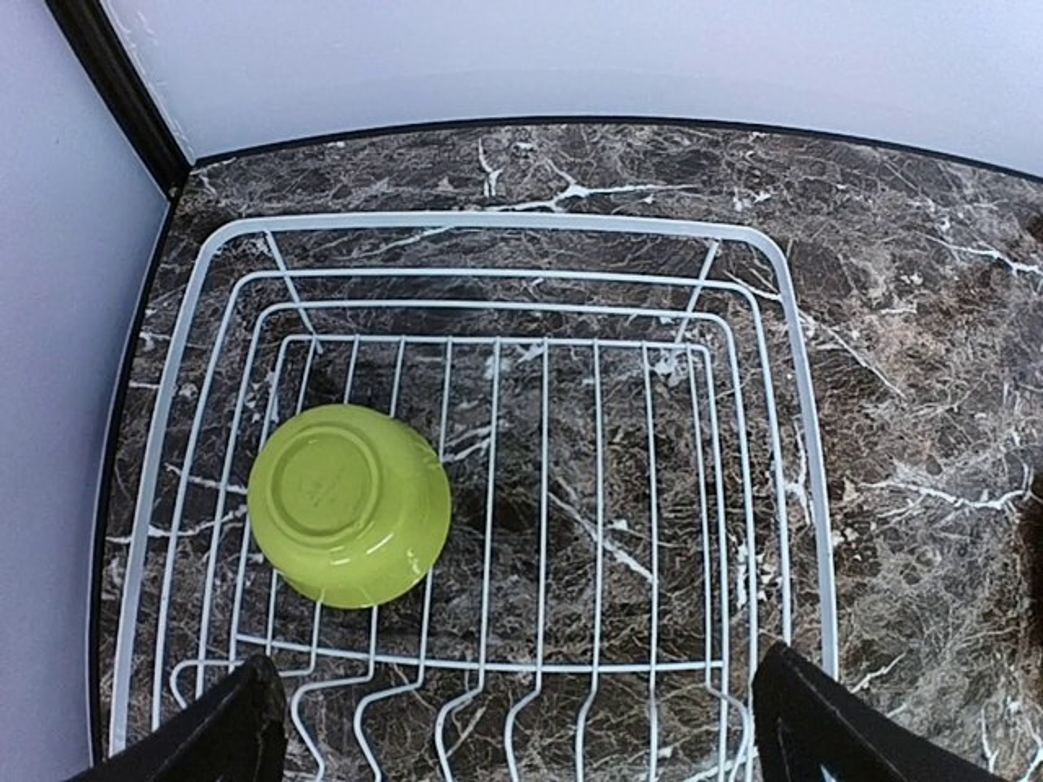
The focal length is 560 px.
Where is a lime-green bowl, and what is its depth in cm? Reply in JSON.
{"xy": [349, 500], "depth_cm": 24.9}
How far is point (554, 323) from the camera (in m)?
0.371
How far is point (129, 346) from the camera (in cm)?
40.7
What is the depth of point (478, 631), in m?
0.294
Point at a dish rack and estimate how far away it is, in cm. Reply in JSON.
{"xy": [610, 411], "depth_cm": 34.6}
